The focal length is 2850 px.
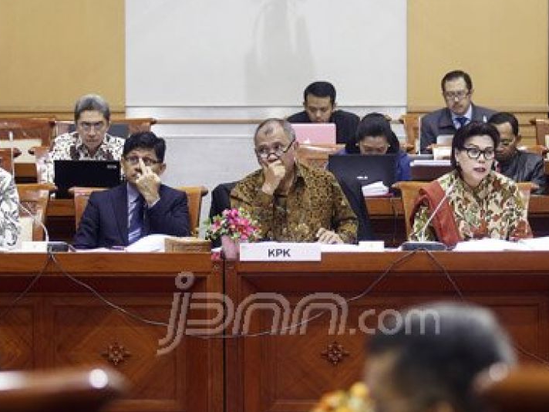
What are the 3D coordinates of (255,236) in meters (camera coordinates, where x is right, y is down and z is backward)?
(-0.07, 0.11, -9.97)

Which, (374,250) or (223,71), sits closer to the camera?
(374,250)

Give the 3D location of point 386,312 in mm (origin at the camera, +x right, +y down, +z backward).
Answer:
(388, 367, -9843)

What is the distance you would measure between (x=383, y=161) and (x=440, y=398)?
10.7 m

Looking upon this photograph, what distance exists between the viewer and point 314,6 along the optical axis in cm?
1969

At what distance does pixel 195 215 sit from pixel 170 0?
24.6 feet

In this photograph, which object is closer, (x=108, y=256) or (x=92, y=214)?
(x=108, y=256)

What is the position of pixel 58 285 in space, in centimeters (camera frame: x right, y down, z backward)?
(-75, 27, -984)

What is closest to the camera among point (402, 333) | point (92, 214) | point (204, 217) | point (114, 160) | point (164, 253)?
point (402, 333)

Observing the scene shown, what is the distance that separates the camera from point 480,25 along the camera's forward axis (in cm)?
1994

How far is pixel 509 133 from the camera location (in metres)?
15.2

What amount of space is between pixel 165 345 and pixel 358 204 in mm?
2302

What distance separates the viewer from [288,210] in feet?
37.7

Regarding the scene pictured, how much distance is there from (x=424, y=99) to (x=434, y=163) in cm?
603

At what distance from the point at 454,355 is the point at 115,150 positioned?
1282 centimetres

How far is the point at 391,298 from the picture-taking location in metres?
9.85

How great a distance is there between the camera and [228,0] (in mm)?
19653

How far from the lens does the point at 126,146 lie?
39.8 feet

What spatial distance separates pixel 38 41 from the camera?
19936 mm

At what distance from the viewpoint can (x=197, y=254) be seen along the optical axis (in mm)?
9729

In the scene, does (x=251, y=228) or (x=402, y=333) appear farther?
(x=251, y=228)

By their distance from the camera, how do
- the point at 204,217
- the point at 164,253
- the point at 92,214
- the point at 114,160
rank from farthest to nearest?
the point at 204,217, the point at 114,160, the point at 92,214, the point at 164,253

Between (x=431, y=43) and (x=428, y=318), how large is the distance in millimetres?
16973
